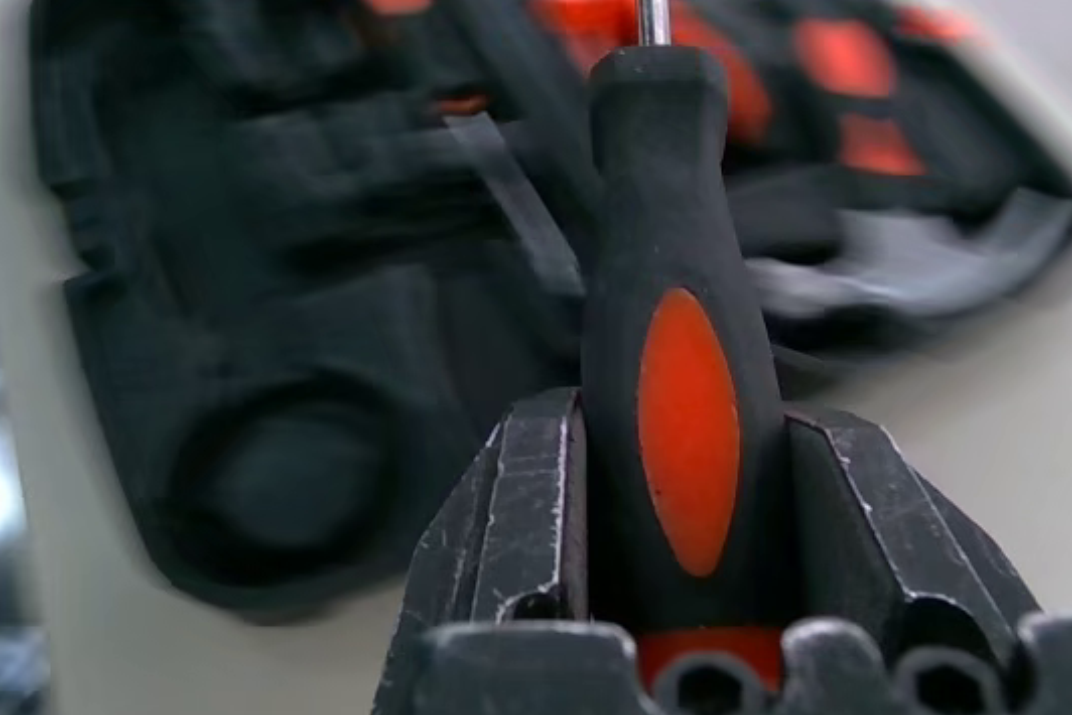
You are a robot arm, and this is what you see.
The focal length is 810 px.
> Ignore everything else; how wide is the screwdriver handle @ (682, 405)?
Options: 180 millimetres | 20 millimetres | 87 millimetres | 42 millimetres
20 millimetres
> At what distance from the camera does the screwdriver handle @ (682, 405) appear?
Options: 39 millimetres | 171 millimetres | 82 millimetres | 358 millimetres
82 millimetres
